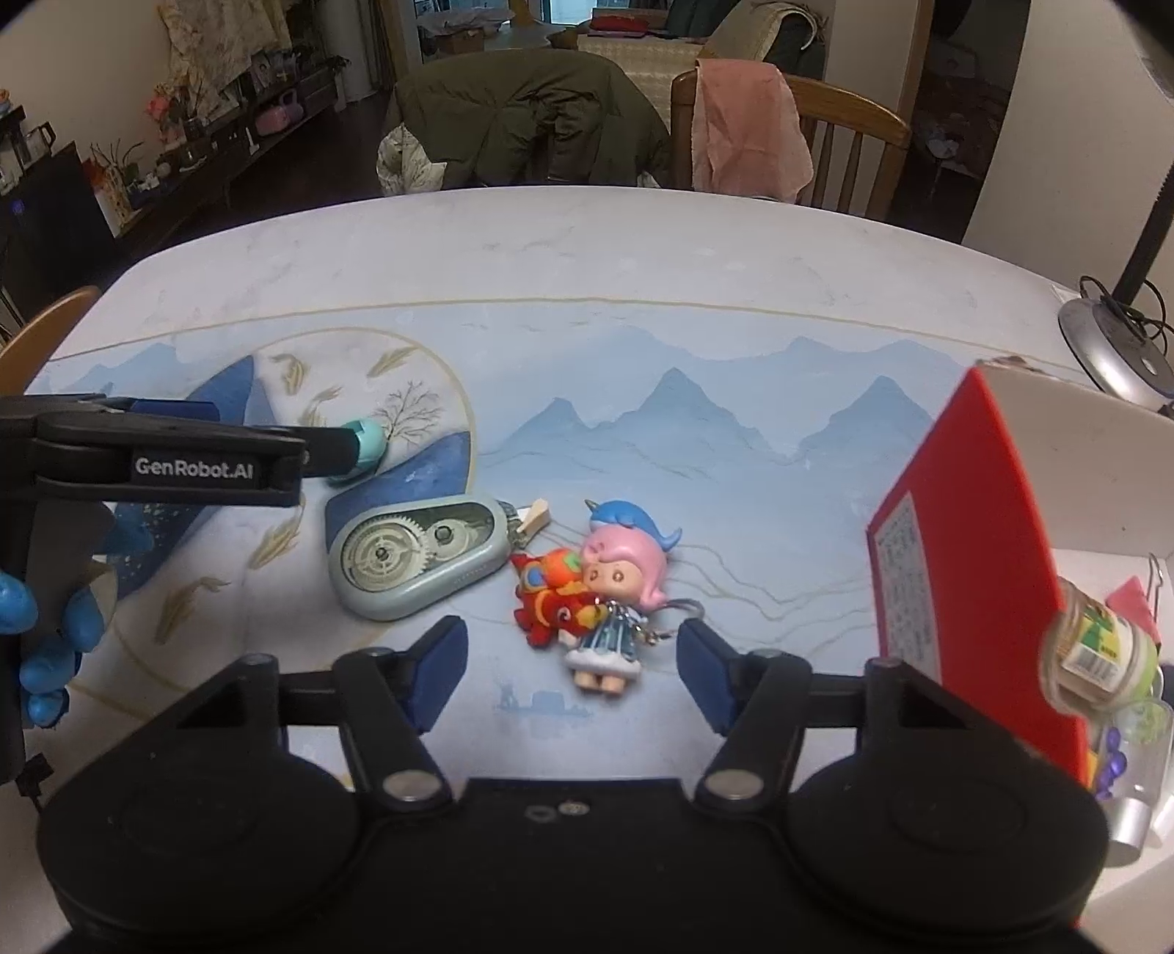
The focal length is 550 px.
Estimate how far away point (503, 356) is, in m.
0.31
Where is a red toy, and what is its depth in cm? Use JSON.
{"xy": [556, 601], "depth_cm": 19.4}
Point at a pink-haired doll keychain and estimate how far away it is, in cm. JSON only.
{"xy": [625, 551], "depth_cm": 20.0}
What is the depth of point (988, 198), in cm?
69.0
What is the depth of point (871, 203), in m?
0.83
